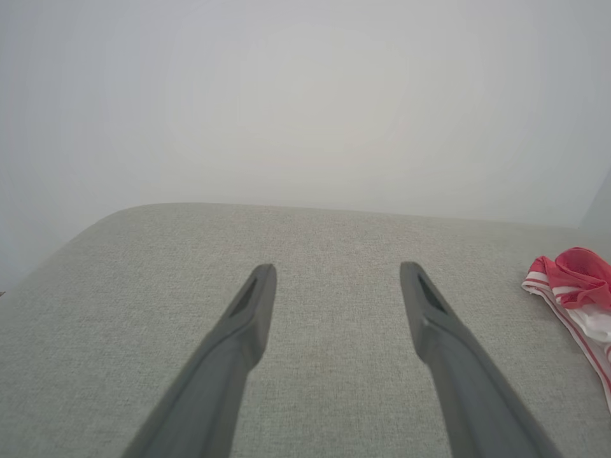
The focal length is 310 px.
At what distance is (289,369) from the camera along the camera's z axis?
24.0 centimetres

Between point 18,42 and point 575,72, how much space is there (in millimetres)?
1045

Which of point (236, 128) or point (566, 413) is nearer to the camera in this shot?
point (566, 413)

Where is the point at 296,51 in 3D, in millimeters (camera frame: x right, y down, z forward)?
(-17, -322, 557)

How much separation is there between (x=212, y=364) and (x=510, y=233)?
1.598 feet

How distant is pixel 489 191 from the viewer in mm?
676

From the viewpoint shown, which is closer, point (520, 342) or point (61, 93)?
point (520, 342)

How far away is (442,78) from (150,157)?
2.006ft

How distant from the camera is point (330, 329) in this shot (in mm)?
271

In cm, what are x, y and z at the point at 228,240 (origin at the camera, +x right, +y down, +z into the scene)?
(-9.5, 1.4, 40.5)

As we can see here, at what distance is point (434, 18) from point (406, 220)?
372 millimetres

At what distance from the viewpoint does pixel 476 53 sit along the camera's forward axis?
0.54 meters

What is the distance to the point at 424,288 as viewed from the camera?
3.40 inches

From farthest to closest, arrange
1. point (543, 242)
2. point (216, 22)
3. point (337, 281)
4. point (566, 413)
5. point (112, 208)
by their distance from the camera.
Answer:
point (112, 208) → point (216, 22) → point (543, 242) → point (337, 281) → point (566, 413)

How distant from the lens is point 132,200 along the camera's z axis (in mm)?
734

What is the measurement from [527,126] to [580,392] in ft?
1.88

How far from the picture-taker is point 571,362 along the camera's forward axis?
237 mm

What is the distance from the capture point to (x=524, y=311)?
0.28 meters

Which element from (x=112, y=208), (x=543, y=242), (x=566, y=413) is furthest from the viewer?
(x=112, y=208)

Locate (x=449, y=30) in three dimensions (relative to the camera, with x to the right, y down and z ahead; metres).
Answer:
(0.259, -0.361, 0.521)

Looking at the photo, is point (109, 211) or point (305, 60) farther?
point (109, 211)

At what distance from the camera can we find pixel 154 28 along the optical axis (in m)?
0.55

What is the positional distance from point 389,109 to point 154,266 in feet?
1.62
